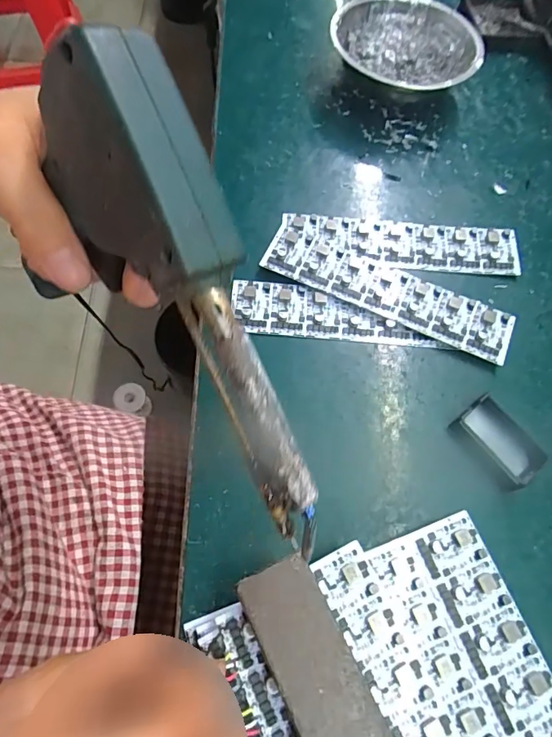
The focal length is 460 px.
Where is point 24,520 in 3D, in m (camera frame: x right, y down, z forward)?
(-0.166, 0.101, 0.302)

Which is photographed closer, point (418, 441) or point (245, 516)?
point (245, 516)

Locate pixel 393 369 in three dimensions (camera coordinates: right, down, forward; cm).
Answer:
(7.8, 0.1, 30.2)

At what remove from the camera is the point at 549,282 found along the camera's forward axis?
1.099ft

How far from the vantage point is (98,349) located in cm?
106.8

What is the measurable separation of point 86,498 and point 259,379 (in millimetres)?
258

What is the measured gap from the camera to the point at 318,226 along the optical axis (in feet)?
1.113

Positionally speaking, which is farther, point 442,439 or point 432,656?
point 442,439

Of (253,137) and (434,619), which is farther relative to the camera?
(253,137)

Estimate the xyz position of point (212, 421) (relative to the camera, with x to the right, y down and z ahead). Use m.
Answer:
(-0.039, 0.032, 0.280)

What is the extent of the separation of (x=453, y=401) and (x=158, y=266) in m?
0.222

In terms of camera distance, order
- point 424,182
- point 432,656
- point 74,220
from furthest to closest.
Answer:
point 424,182
point 432,656
point 74,220

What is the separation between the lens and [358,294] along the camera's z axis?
0.313 m

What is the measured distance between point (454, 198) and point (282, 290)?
0.545 feet

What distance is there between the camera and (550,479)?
279 mm

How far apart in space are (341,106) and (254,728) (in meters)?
0.440

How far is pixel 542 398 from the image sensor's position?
0.299 m

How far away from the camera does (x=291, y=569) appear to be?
0.211m

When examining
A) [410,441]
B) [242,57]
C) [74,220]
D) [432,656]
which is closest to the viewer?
[74,220]

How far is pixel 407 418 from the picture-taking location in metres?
0.290

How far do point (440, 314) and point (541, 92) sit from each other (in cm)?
27.4

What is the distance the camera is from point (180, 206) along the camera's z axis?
136mm

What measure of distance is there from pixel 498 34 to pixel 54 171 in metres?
0.475
